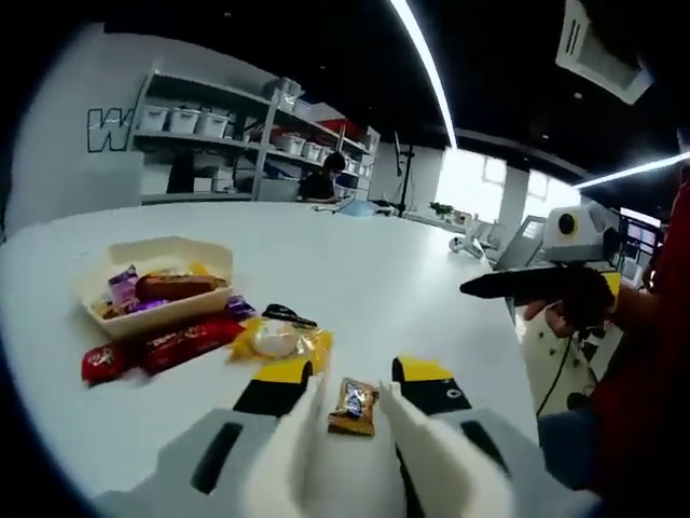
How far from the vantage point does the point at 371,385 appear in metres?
0.135

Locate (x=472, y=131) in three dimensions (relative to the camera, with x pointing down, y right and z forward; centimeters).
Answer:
(-273.0, 262.1, 373.7)

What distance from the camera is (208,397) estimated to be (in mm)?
97

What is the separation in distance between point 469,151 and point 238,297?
5777mm

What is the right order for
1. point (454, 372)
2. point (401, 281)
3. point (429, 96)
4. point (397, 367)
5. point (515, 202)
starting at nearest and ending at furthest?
point (397, 367) < point (454, 372) < point (401, 281) < point (429, 96) < point (515, 202)

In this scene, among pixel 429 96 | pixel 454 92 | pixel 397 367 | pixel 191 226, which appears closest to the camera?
pixel 397 367

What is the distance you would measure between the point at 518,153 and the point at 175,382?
5.778 m

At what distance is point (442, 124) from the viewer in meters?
3.837

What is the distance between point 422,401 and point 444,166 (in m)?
5.714

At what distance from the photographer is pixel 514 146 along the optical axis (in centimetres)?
344.2

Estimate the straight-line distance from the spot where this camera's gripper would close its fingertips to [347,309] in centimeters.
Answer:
11.7

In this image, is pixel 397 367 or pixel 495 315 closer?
pixel 397 367

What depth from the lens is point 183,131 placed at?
1362 mm

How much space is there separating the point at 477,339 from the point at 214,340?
0.252 meters

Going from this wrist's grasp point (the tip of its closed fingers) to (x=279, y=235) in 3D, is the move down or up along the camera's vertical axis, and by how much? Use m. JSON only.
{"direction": "up", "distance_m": 0.106}

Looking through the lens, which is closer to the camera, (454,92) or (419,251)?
(419,251)

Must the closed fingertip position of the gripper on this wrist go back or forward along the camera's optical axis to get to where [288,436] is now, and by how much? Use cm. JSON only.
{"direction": "back", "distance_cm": 7.4}

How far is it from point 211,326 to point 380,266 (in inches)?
12.49

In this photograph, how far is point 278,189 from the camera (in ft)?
8.106

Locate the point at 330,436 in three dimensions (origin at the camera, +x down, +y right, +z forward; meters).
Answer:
(0.095, -0.010, 0.096)

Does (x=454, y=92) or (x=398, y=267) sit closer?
(x=398, y=267)

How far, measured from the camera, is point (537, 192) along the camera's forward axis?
12.375 ft

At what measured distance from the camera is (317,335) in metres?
0.166

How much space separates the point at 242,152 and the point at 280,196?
0.808 m

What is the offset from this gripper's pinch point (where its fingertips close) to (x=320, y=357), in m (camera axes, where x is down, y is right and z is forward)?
(0.017, -0.017, 0.023)

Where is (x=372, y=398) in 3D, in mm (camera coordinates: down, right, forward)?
(85, 14, 121)

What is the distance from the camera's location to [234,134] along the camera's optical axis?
2340 millimetres
